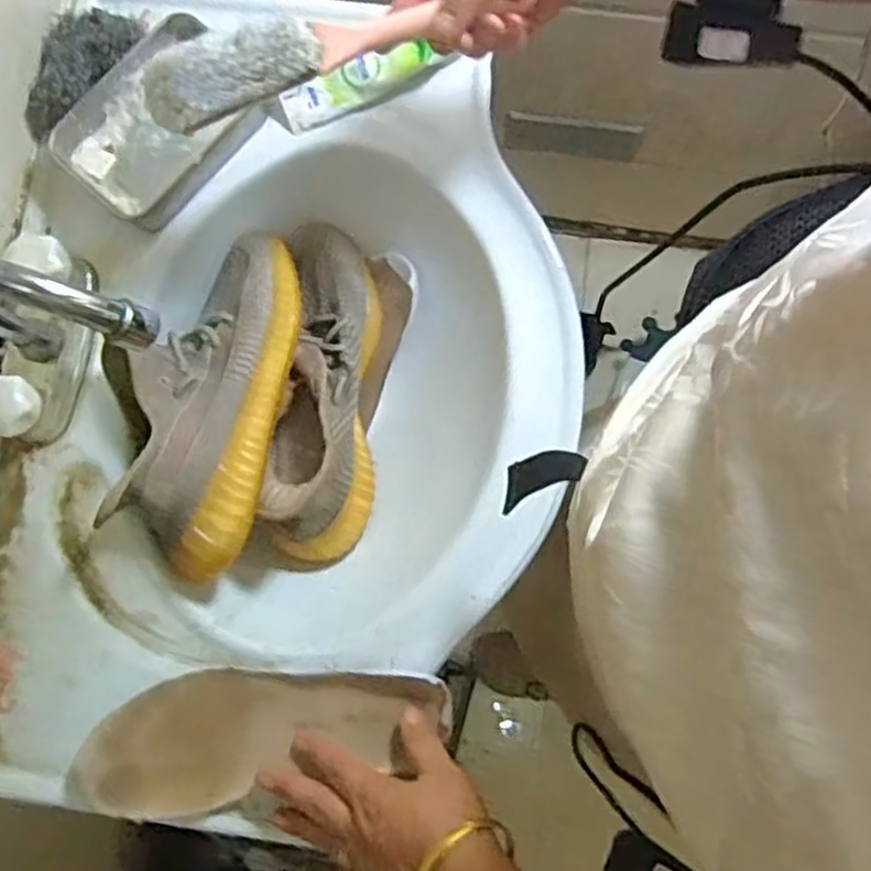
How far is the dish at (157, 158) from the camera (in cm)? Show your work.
Edge pixels: (206, 27), (67, 172)
Physical span ≈ 15.3 cm
Span in pixels = √((206 - 67)² + (172 - 27)²) = 201 px
Focal length ≈ 800 px
Distance = focal length × physical span / span in pixels = 800 × 15.3 / 201 = 60.9 cm
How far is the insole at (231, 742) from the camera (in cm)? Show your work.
Edge pixels: (69, 784), (439, 681)
Physical span ≈ 24.9 cm
Span in pixels = √((439 - 69)² + (784 - 681)²) = 384 px
Distance = focal length × physical span / span in pixels = 800 × 24.9 / 384 = 51.9 cm
